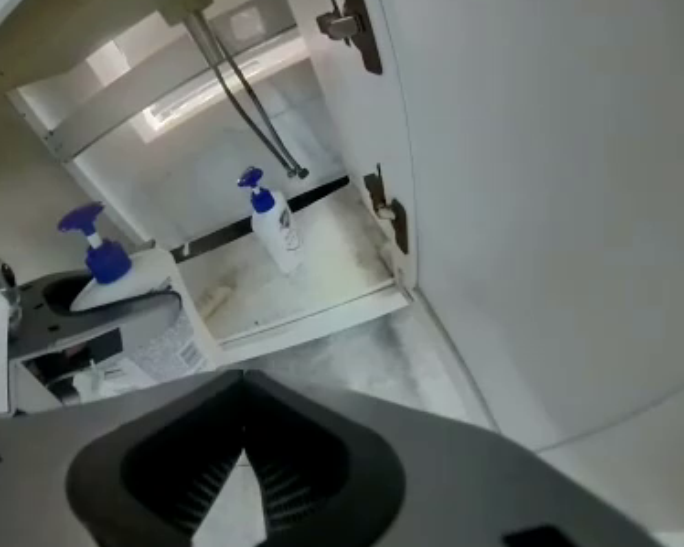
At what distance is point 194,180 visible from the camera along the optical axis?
0.611 metres

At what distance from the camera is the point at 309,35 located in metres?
0.279

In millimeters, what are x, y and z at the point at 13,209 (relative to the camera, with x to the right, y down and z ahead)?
(-542, -90, 245)

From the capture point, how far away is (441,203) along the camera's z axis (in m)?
0.186

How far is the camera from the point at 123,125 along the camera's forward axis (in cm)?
43.6

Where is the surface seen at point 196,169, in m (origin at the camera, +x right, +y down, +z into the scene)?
(-0.354, -0.260, 0.591)

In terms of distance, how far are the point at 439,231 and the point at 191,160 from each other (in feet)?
2.015

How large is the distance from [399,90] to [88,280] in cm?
27.7

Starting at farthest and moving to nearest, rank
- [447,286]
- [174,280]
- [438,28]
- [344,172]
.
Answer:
1. [344,172]
2. [447,286]
3. [174,280]
4. [438,28]

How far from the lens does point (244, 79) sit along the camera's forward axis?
41.6 cm

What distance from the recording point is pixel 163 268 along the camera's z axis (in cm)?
18.3

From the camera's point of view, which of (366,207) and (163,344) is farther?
(366,207)

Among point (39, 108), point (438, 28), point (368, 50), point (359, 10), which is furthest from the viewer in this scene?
point (39, 108)

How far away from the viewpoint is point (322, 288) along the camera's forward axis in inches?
16.13

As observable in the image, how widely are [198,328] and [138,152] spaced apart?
0.554m

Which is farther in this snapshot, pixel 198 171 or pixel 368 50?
pixel 198 171

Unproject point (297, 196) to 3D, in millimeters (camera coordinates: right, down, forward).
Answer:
(-120, -215, 755)

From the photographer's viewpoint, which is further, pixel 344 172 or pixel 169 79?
pixel 344 172

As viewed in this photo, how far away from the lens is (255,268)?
46.0 cm

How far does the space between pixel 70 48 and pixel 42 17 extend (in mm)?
141

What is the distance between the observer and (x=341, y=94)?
29.7cm

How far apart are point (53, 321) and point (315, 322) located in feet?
1.062

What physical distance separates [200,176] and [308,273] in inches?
16.89
